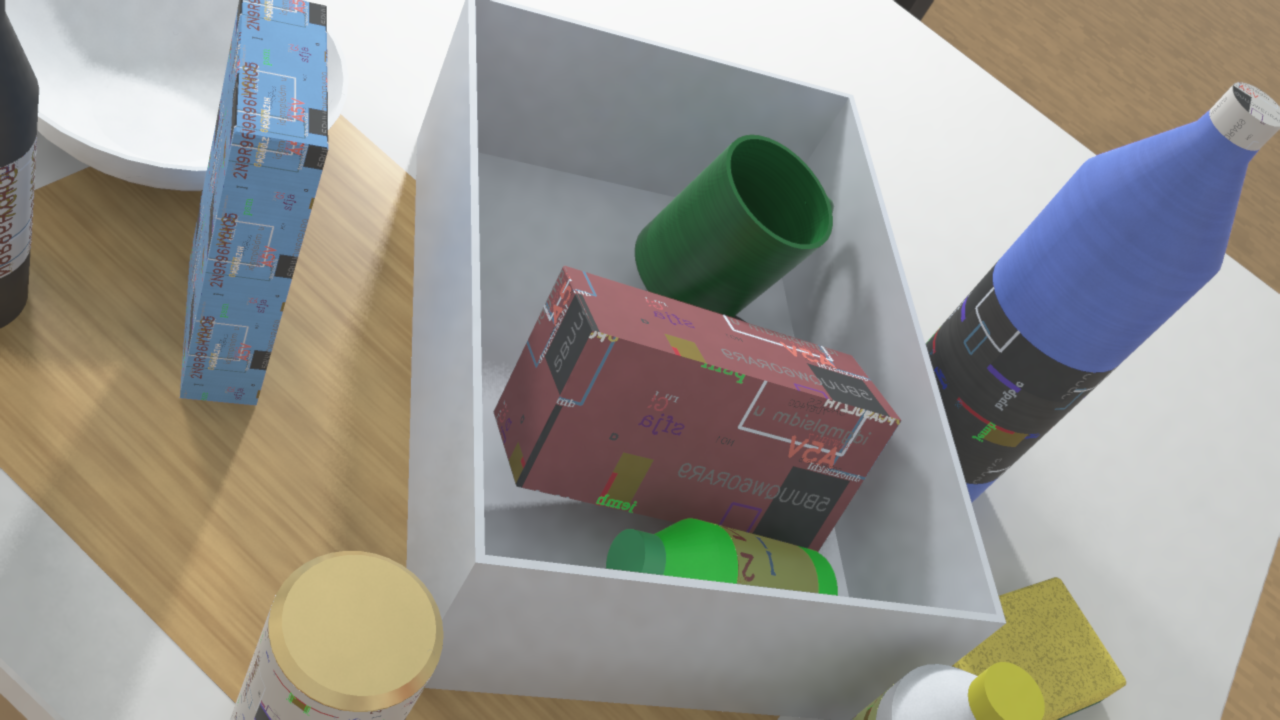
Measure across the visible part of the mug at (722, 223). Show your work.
Actual span ≈ 7.6 cm
Edges: (687, 186), (777, 280)
Span in pixels = √((777 - 687)² + (280 - 186)²) = 130 px
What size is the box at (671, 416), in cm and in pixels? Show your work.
Actual span ≈ 19.7 cm
Edges: (514, 367), (865, 477)
Span in pixels = √((865 - 514)² + (477 - 367)²) = 368 px
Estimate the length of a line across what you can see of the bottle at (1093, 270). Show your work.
Actual span ≈ 8.6 cm
Edges: (1040, 213), (1152, 333)
Span in pixels = √((1152 - 1040)² + (333 - 213)²) = 164 px
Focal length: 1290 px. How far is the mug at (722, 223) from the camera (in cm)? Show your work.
Distance = focal length · actual span / span in pixels = 1290 · 7.6 / 130 = 75.4 cm
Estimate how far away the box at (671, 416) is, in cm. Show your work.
Distance = focal length · actual span / span in pixels = 1290 · 19.7 / 368 = 69.1 cm
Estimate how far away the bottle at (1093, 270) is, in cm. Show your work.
Distance = focal length · actual span / span in pixels = 1290 · 8.6 / 164 = 67.6 cm
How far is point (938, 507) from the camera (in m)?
0.671
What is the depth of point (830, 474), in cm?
68.7
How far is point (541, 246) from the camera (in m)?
0.817
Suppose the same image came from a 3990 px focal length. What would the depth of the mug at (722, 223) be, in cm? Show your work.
Distance = focal length · actual span / span in pixels = 3990 · 7.6 / 130 = 233.3 cm
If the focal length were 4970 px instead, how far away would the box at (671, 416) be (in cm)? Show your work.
Distance = focal length · actual span / span in pixels = 4970 · 19.7 / 368 = 266.1 cm
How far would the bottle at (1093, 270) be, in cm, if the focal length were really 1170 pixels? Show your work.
Distance = focal length · actual span / span in pixels = 1170 · 8.6 / 164 = 61.4 cm
